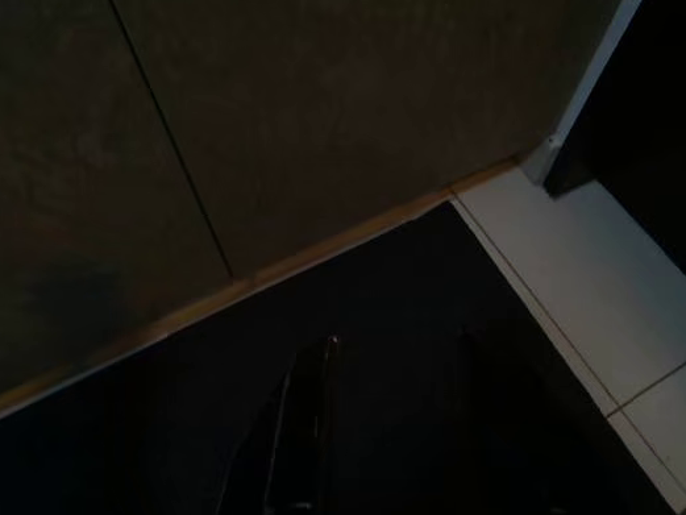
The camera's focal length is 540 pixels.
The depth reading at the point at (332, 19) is 440 mm.
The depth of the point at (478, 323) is 757 mm.
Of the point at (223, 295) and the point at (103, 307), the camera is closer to the point at (103, 307).
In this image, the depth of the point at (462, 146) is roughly 715 mm.
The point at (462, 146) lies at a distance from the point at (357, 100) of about 233 mm.
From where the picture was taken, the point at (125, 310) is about 619 mm away.
